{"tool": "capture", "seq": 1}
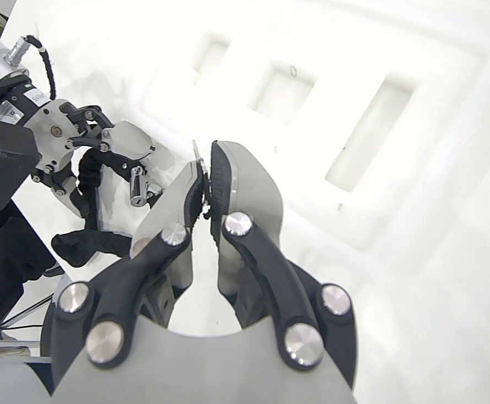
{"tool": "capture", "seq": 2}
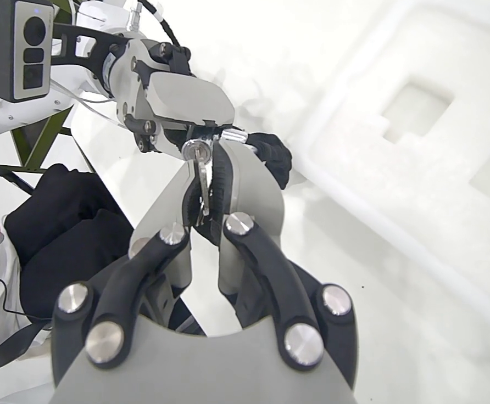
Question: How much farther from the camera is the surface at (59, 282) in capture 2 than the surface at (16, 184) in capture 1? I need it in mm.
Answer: 496mm

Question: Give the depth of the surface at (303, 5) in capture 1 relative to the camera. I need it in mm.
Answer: 223mm

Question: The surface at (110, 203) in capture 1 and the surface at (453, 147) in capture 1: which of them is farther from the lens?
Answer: the surface at (110, 203) in capture 1

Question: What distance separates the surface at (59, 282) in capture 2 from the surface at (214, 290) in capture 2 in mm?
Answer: 546mm

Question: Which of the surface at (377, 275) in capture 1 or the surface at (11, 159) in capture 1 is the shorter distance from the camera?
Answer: the surface at (11, 159) in capture 1

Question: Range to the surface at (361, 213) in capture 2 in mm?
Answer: 250mm

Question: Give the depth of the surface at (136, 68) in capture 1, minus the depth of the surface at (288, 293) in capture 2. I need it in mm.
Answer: 255mm

